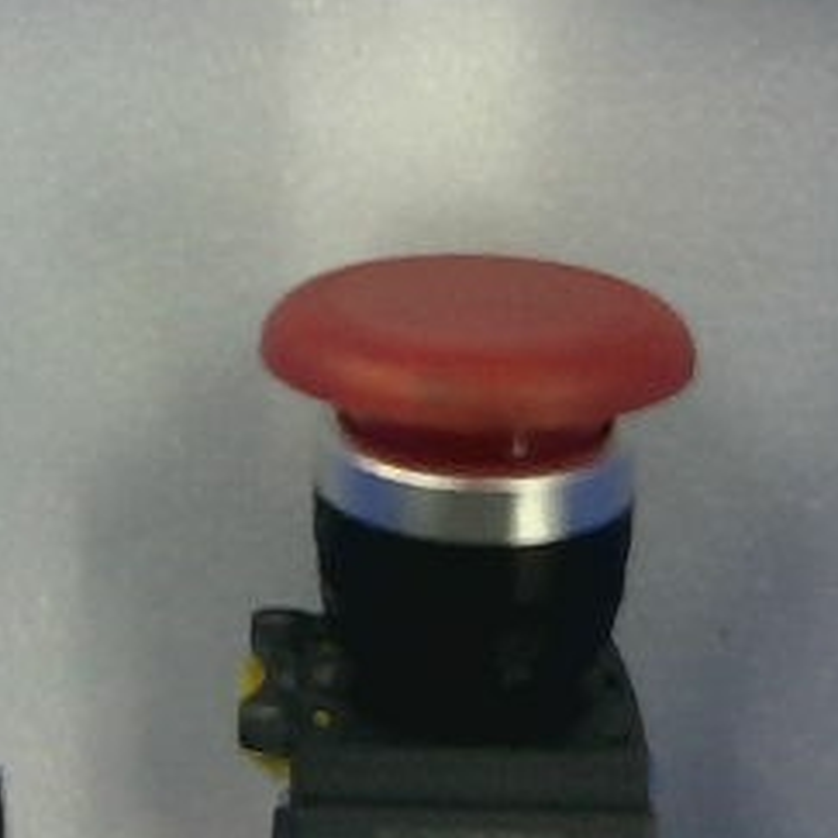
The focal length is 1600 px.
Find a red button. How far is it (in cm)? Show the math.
Location: (460, 360)
Edges: (267, 365), (691, 365)
Span in pixels = 691 - 267 = 424 px
Real span: about 4.0 cm
Distance = focal length * real span / span in pixels = 1600 * 4.0 / 424 = 15.1 cm
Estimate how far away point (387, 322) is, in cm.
14.4
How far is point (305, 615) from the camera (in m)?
0.161
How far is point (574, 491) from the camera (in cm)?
13.8
